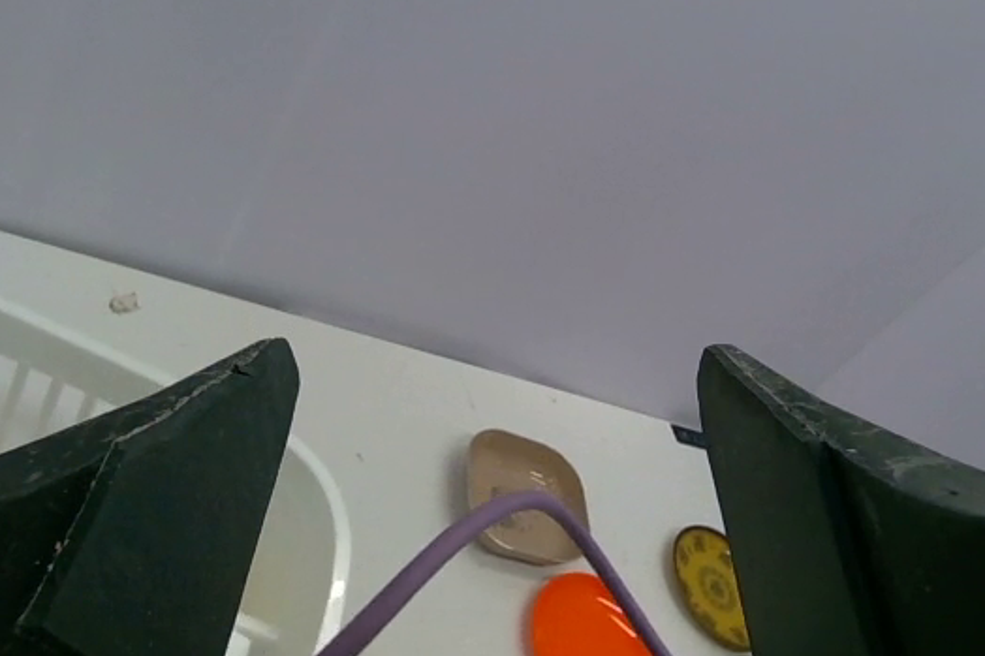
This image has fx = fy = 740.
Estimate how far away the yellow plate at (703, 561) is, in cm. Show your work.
True span ≈ 13.3 cm
Edge pixels: (695, 527), (720, 641)
Span in pixels = √((720 − 695)² + (641 − 527)²) = 117 px
Distance = focal length × true span / span in pixels = 740 × 13.3 / 117 = 84.1 cm
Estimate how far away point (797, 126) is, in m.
0.75
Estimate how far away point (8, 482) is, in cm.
7.8
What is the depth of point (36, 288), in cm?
65.9
